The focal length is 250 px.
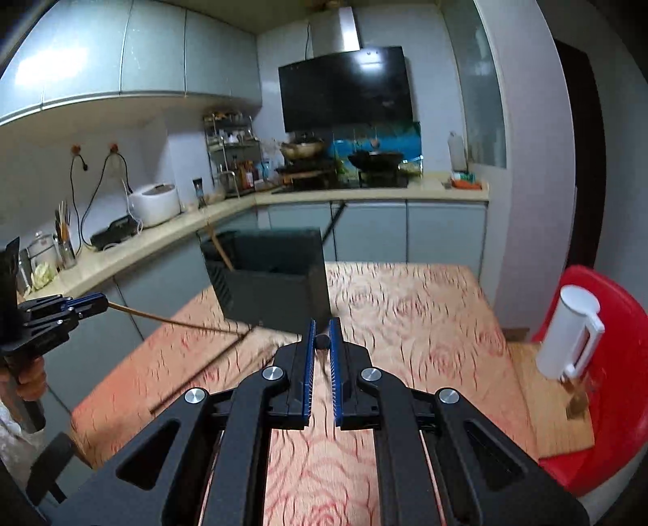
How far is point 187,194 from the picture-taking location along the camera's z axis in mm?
1284

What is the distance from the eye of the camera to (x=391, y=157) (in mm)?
1177

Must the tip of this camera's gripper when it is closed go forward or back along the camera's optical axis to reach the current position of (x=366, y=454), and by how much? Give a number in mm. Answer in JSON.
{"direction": "forward", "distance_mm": 75}

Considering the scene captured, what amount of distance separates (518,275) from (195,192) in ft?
5.593

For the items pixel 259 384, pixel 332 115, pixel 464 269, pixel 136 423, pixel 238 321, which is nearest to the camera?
pixel 259 384

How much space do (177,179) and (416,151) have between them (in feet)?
4.845

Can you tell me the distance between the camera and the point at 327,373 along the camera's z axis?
0.322 metres

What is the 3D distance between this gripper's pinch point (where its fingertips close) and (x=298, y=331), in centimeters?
28.6

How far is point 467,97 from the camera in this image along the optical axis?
101.3 centimetres

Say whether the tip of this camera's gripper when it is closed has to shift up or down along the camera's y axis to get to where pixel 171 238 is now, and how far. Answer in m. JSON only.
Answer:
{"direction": "up", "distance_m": 0.141}

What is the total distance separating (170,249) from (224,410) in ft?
3.130

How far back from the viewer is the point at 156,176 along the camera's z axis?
1.220 m

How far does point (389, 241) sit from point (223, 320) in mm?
900

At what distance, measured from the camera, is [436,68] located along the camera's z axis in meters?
1.093

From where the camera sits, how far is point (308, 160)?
1346 mm

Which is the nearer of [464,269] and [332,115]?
[464,269]

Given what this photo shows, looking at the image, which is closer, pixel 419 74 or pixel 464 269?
pixel 464 269

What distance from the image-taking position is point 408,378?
29.3 centimetres

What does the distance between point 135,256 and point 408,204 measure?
44.18 inches

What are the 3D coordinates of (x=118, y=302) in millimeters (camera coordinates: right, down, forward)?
(-677, 125, 620)

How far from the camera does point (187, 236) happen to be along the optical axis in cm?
91.5

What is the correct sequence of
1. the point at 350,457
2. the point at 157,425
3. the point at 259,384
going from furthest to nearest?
the point at 350,457, the point at 259,384, the point at 157,425

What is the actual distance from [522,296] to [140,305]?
4.755 feet

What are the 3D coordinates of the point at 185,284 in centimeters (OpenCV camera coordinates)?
(-56.1, 7.8, 91.7)

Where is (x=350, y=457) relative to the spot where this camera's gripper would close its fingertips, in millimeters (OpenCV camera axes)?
(28, 165, 74)

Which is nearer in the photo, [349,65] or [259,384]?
[259,384]

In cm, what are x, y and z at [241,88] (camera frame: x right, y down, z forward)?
(-55.3, -122.1, 134.2)
